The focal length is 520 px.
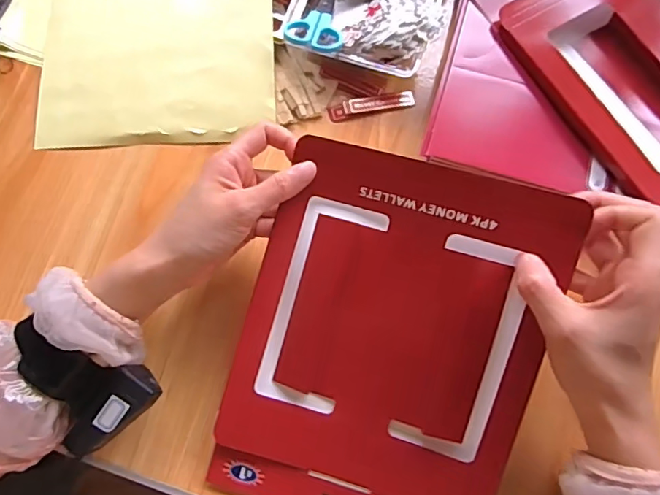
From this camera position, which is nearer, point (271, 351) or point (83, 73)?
point (271, 351)

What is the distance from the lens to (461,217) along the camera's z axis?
36.0 cm

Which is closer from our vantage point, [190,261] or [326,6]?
[190,261]

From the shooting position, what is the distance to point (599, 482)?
0.337 m

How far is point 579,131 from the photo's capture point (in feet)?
1.482

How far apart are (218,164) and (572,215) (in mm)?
230

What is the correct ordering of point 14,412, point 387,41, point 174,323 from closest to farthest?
point 14,412, point 174,323, point 387,41

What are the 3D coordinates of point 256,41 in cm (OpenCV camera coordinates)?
(-6.7, -18.3, 45.8)

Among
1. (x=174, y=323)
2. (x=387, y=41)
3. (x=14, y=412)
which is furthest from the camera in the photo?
(x=387, y=41)

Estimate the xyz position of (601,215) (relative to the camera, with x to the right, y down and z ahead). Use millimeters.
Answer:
(164, -20, 349)

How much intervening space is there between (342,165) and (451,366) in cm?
15.5

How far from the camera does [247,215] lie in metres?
0.348

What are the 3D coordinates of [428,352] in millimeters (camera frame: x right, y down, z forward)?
(64, 71, 365)

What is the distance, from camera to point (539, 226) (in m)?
0.351

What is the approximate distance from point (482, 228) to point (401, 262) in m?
0.056

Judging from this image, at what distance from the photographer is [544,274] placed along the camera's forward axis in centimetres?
34.0

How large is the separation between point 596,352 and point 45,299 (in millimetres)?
337

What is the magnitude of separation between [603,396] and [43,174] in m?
0.447

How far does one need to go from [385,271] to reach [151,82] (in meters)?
0.268

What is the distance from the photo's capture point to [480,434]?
0.365 meters

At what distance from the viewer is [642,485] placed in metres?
0.323

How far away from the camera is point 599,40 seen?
1.585 feet

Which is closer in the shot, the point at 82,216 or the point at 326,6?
the point at 82,216
